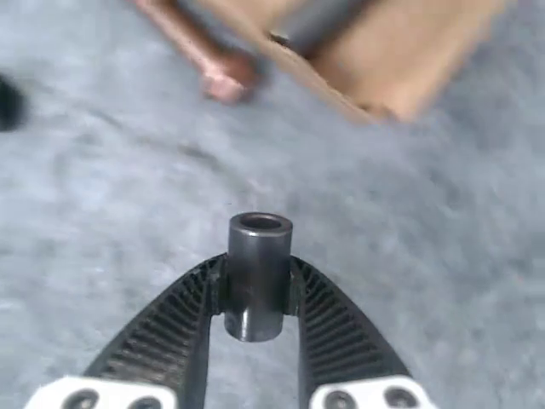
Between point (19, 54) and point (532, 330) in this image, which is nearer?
point (19, 54)

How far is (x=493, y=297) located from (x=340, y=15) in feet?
0.384

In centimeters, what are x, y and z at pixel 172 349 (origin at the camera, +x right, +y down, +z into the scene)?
(-2.4, 3.2, 8.5)

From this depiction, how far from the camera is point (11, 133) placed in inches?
5.14

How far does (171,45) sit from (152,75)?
0.012 meters

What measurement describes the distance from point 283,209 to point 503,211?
83mm

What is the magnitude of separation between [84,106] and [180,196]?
4.4 cm

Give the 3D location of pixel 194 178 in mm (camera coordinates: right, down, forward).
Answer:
(-31, -9, 137)

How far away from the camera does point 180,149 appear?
0.136m

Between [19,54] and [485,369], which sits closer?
[19,54]

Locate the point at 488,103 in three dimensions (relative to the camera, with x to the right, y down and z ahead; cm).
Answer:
(7.5, -3.7, 14.0)

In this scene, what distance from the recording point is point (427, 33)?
0.135 metres

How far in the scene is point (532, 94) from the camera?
141 mm

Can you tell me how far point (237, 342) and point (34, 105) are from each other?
0.109 metres

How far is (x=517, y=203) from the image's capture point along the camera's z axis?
14.5cm

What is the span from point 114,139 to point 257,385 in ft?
0.341

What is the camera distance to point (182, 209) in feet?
0.451

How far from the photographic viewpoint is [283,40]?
0.118 meters

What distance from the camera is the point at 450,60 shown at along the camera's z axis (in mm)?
103

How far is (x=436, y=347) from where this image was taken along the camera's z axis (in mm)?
149
